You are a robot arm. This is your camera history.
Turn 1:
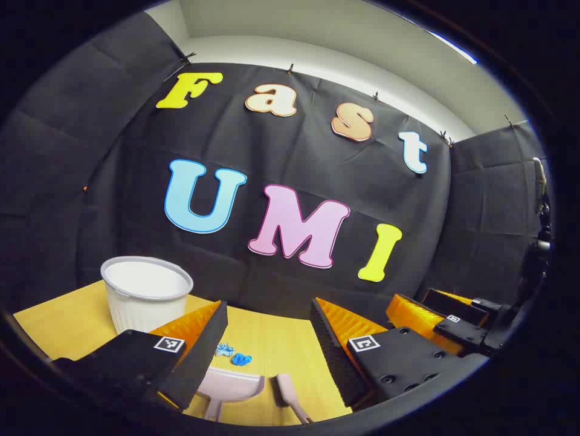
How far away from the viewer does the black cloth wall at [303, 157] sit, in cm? ~67.1 cm.
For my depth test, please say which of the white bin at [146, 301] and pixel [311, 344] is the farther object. Pixel [311, 344].
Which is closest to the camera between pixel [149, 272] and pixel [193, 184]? Pixel [149, 272].
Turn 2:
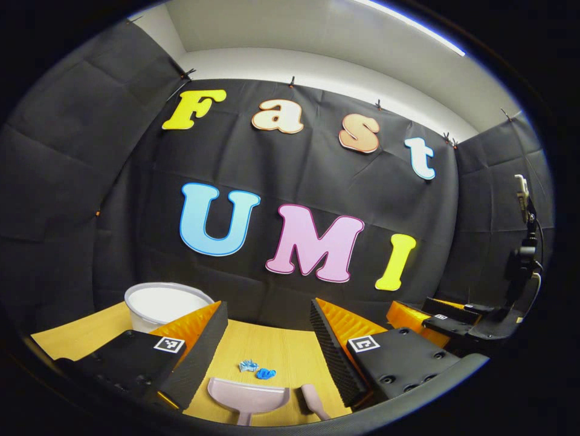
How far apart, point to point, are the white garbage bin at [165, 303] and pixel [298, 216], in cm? ~50.6 cm.
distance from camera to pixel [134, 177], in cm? ~61.0 cm.
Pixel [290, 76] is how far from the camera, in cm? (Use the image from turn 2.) ~76.4 cm.
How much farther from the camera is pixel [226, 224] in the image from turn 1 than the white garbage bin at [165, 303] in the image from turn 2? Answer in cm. 27.4 cm.
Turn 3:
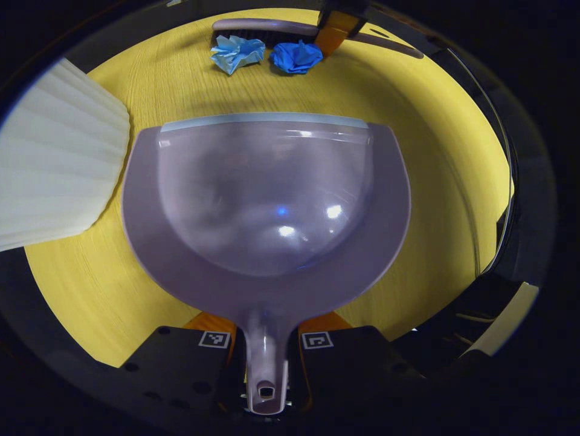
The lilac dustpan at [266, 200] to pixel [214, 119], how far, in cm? ~9.4 cm.
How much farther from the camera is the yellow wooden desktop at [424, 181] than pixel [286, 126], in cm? ~6.7 cm.
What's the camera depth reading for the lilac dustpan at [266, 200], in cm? ~15.6 cm.
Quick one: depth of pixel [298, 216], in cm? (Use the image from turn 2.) ~66.2 cm.
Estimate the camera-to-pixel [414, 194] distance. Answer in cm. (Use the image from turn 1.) ~74.8 cm.
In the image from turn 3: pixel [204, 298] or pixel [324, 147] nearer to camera Pixel [204, 298].
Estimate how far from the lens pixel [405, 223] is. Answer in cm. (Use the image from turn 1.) ~73.5 cm.
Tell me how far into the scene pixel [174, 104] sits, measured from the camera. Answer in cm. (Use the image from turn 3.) ~16.1 cm.
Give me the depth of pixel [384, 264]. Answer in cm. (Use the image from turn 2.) ~67.5 cm.
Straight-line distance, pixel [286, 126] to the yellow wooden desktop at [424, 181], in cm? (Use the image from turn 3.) ~19.9 cm.
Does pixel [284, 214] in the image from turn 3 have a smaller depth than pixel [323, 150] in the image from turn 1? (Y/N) Y.
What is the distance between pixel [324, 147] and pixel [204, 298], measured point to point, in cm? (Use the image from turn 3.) ~16.0 cm.
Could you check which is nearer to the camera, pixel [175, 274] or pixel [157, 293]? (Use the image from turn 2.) Pixel [157, 293].
